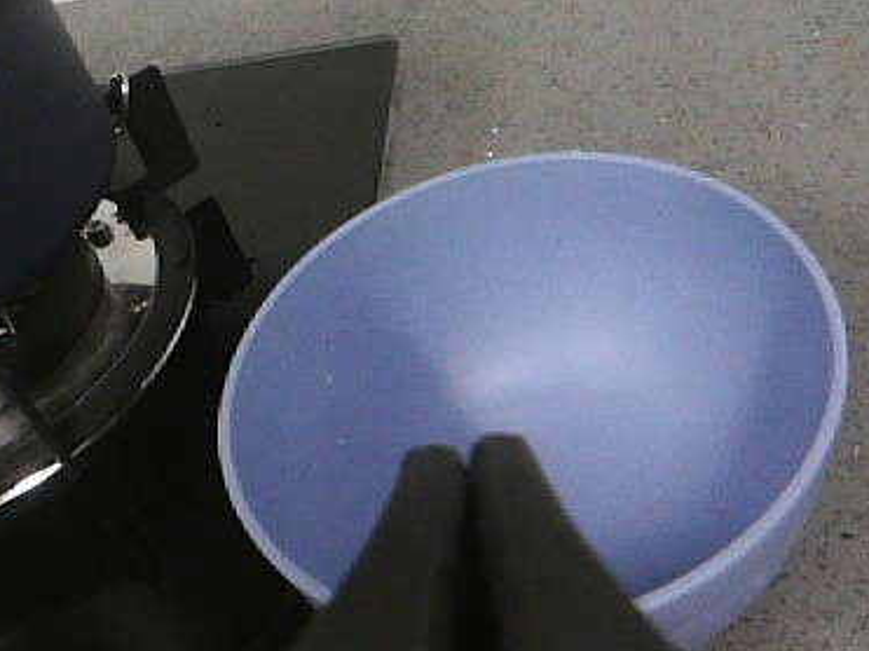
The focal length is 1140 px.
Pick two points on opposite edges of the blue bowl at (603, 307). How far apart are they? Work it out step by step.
Real size ≈ 14.7 cm
Edge pixels: (237, 351), (837, 423)
Size in the image = √((837 − 237)² + (423 − 351)²) = 604 px
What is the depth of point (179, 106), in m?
0.522
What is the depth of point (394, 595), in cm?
8.4
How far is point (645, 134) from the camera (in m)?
0.450
